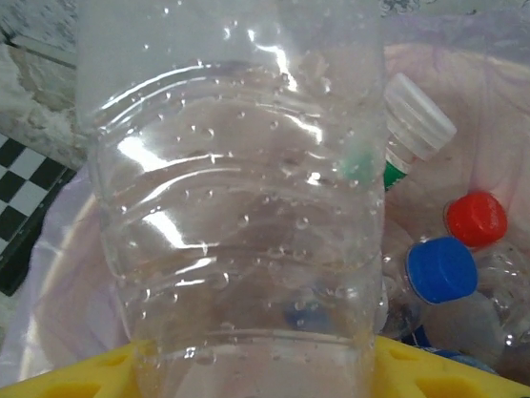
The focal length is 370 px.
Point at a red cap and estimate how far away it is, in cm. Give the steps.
Location: (476, 219)
Endpoints: (463, 197), (490, 244)
Span in pixels = √((490 - 463)² + (244 - 197)²) = 54 px
True span ≈ 3.0 cm
Depth = focal length × true span / span in pixels = 370 × 3.0 / 54 = 20.6 cm
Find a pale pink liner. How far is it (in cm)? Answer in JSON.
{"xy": [519, 132], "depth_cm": 17.2}
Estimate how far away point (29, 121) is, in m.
0.595
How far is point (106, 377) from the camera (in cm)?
7.2
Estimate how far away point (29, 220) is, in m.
0.471
